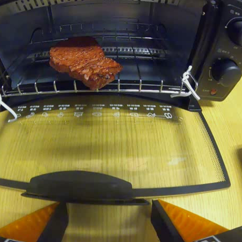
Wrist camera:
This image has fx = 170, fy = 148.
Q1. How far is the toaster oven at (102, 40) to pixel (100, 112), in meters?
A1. ~0.155 metres

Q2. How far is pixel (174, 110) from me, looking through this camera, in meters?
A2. ~0.226 metres

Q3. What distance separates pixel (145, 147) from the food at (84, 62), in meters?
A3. ~0.121 metres

